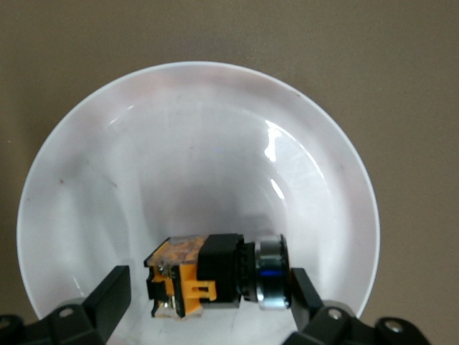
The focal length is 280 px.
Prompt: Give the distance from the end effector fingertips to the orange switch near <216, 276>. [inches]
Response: 1.7 inches

